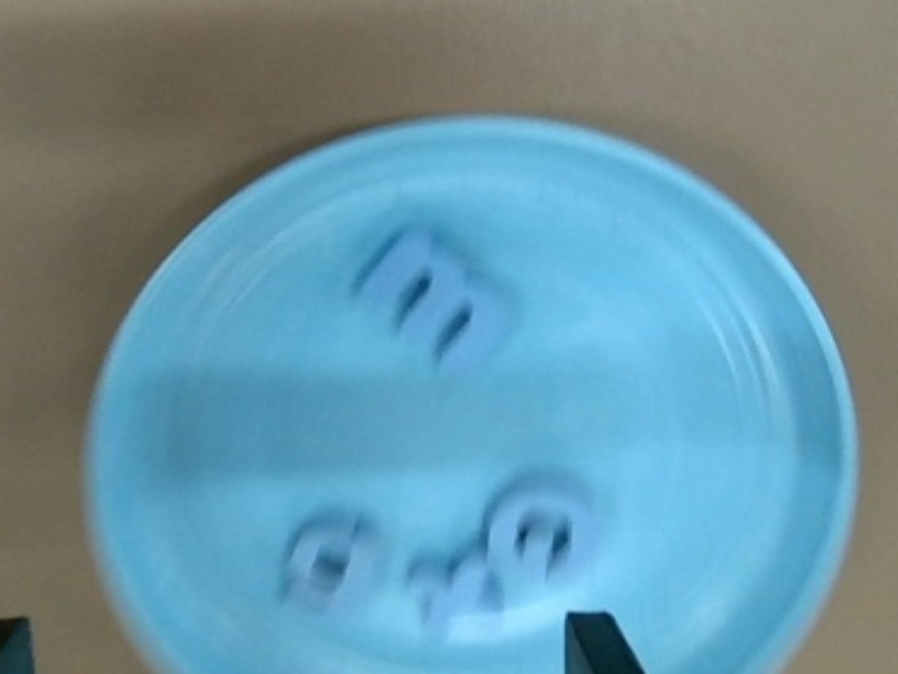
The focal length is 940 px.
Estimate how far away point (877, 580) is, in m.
0.272
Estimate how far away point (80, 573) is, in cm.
28.0
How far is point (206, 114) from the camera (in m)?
0.237
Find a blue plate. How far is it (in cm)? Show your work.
Pixel: (476, 380)
Edges: (126, 626), (808, 290)
Apparent span = sqrt((808 - 126)^2 + (626 - 290)^2) = 760 px
Real span ≈ 19.6 cm
Depth = focal length * real span / apparent span = 940 * 19.6 / 760 = 24.2 cm
